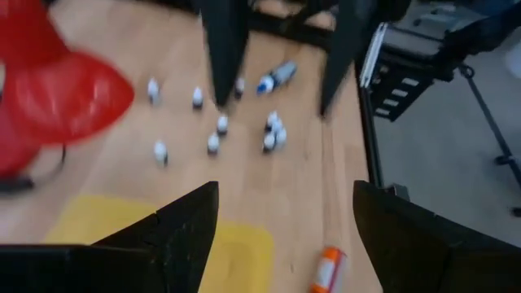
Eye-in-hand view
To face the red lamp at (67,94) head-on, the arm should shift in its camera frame up.
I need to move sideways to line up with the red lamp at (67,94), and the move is nineteen centimetres left.
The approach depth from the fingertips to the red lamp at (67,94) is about fifteen centimetres.
